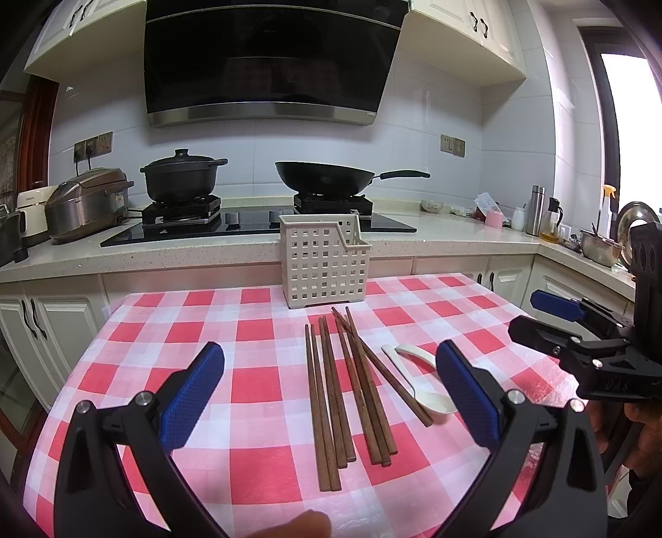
Operator: Compare the depth of the spot at (507, 106) and the worktop at (166, 331). Which is farther?
Robot: the spot at (507, 106)
Operator: what is distance of the chopsticks at (335, 394) to the camera
Write numbers in words.
Robot: twenty-five centimetres
Operator: i need the depth for the spot at (427, 70)
Write numbers in words.
Robot: ninety-three centimetres
Operator: How far does the camera sit from the spot at (531, 282)? Write numbers in words.
Robot: seventy-eight centimetres
Operator: Please compare the spot at (387, 127) and the spot at (178, 120) and say which is nearer to the camera.
Robot: the spot at (178, 120)
Operator: the camera and the spot at (427, 243) more than 40 centimetres apart?
Robot: yes
